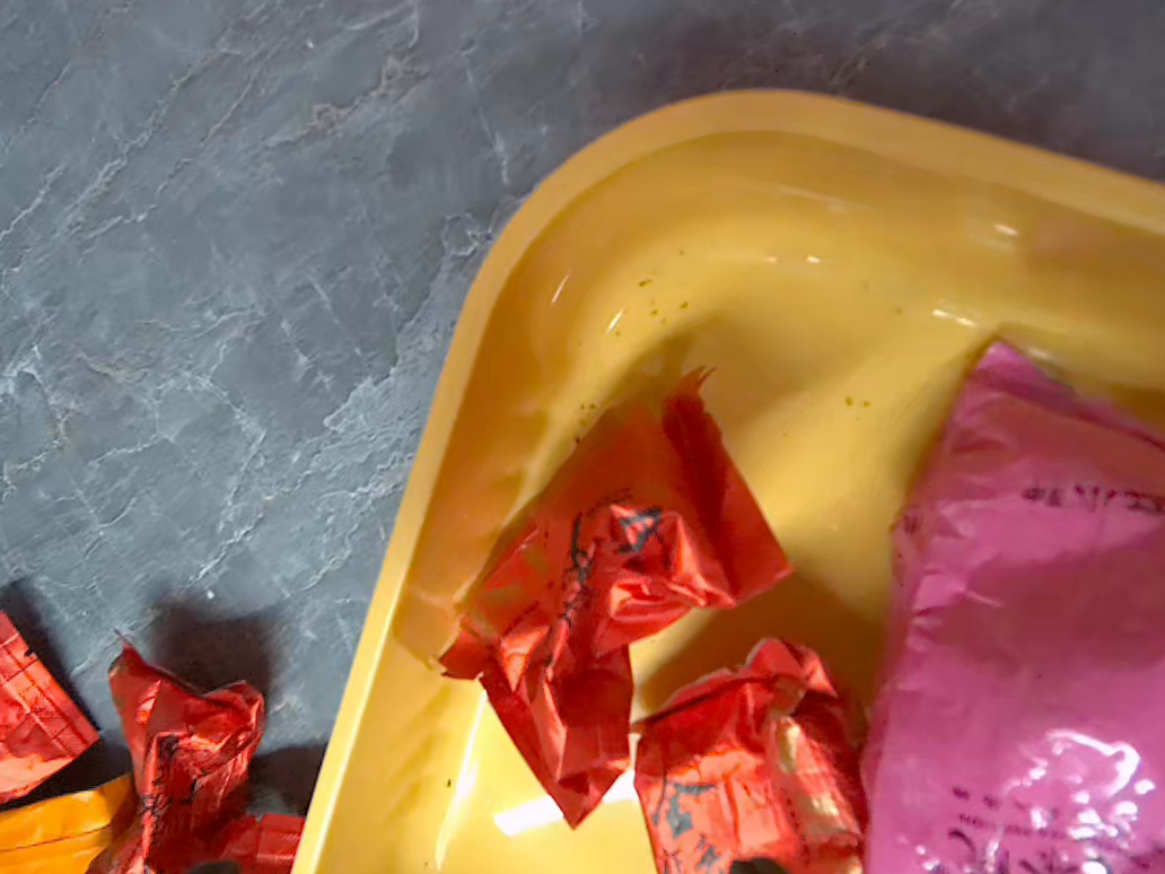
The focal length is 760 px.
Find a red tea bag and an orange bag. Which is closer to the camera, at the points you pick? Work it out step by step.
Red tea bag: at (639, 543), depth ≈ 15.6 cm
Orange bag: at (0, 864), depth ≈ 26.4 cm
Comparison: 15.6 < 26.4
Answer: red tea bag
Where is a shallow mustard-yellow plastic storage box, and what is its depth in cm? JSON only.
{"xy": [805, 243], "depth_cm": 17.4}
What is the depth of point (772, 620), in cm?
19.2
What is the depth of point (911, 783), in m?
0.14
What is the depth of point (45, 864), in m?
0.26
